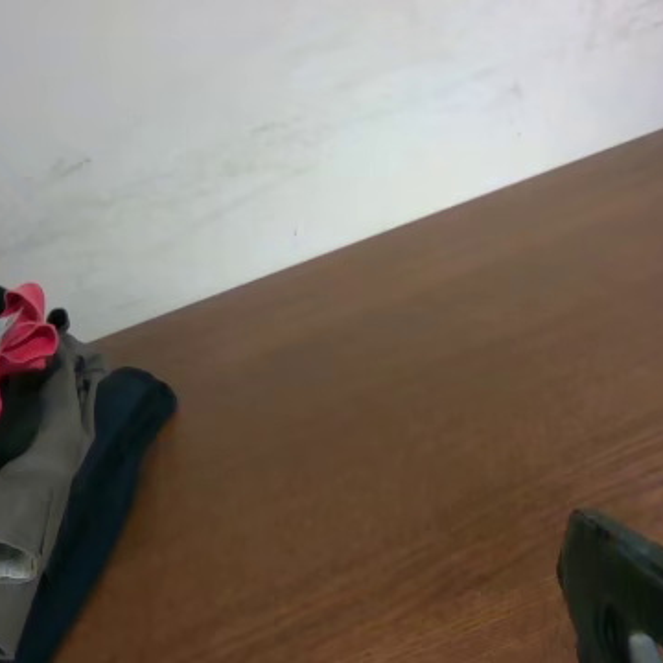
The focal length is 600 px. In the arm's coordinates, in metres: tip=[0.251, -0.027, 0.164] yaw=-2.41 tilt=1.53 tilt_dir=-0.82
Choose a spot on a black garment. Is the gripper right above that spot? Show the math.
Black garment: at (133, 396)
Where the gripper would land: below the picture
Error right in the picture ≈ -0.147 m
Error up in the picture ≈ 0.291 m
Picture right, in the arm's axes = (cos(yaw), sin(yaw)) = (cos(-2.41), sin(-2.41)) = (-0.744, -0.668)
Picture up, in the arm's axes = (-sin(yaw), cos(yaw)) = (0.668, -0.744)
Move = error right × picture right + error up × picture up = -0.147 × (-0.744, -0.668) + 0.291 × (0.668, -0.744) = (0.304, -0.118) m
Target = tip + move = (0.251, -0.027) + (0.304, -0.118) = (0.555, -0.145) m
Distance to move = √(0.304² + (-0.118)²) = 0.326 m
Lined up (within 0.02 m)? 0.326 ≥ 0.02, so no
